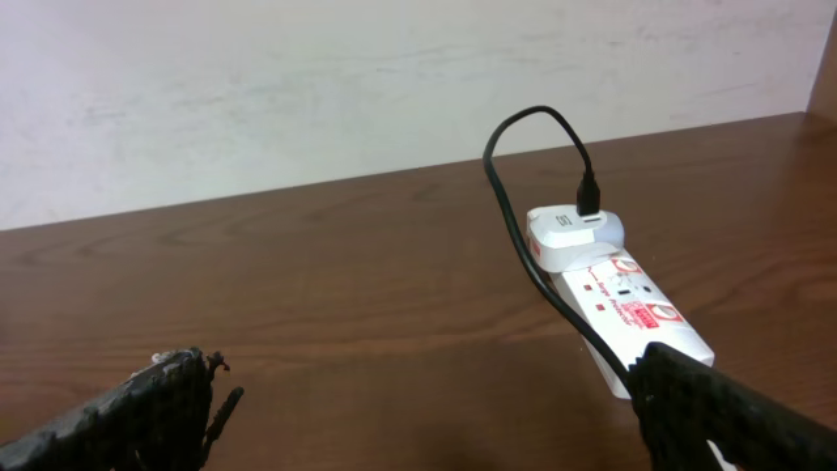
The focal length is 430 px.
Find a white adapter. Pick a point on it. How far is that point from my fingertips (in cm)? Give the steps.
Where the fingertips would meet: pixel (413, 389), depth ≈ 9.5 cm
White adapter: pixel (573, 241), depth ≈ 32.5 cm
Forward = object depth - fingertip depth = 32.5 - 9.5 = 23.0 cm
Right of the fingertips ≈ 12.2 cm
Down from the fingertips ≈ -2.9 cm
Straight-line distance = √(forward² + right² + down²) = √(23.0² + 12.2² + (-2.9)²) = 26.2 cm
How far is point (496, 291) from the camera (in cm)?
35.6
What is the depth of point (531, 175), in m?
0.526
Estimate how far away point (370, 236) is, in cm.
46.9
